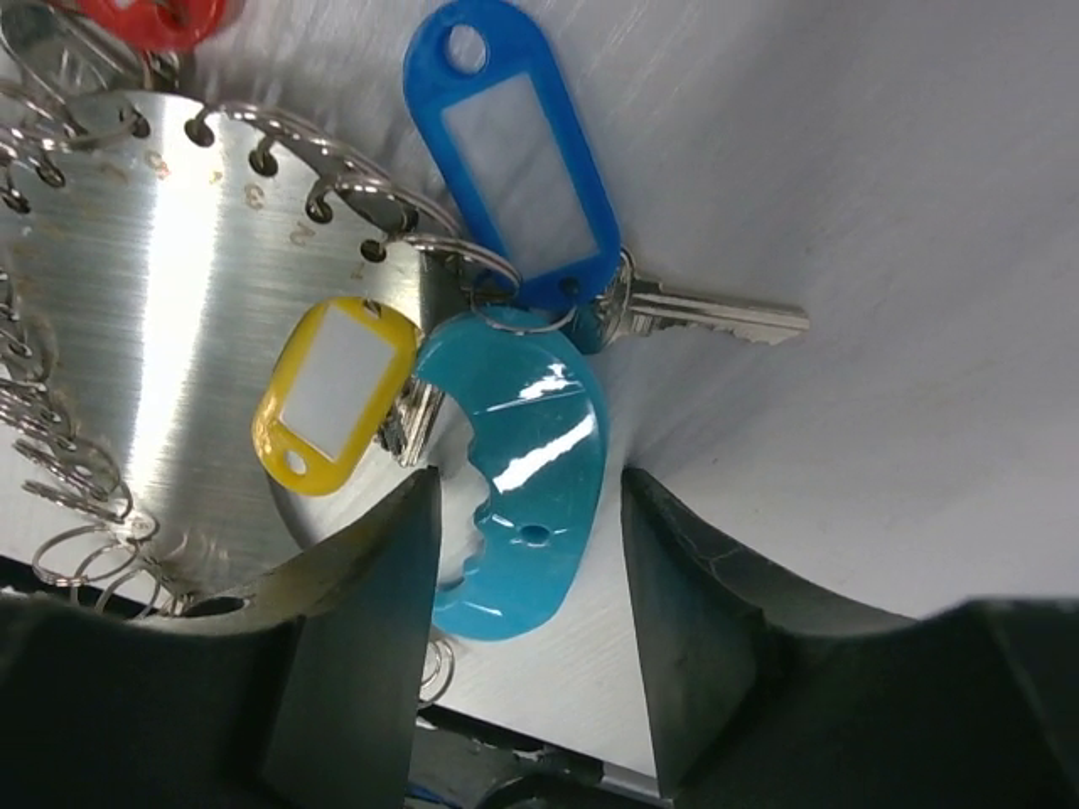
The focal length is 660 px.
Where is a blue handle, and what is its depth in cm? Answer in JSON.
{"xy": [530, 395], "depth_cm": 11.7}
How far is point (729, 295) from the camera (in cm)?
11.6
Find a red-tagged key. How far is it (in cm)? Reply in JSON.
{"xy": [147, 24], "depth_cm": 8.8}
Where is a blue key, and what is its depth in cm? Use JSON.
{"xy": [496, 118], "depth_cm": 9.7}
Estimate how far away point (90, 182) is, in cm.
10.1
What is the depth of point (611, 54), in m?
0.091
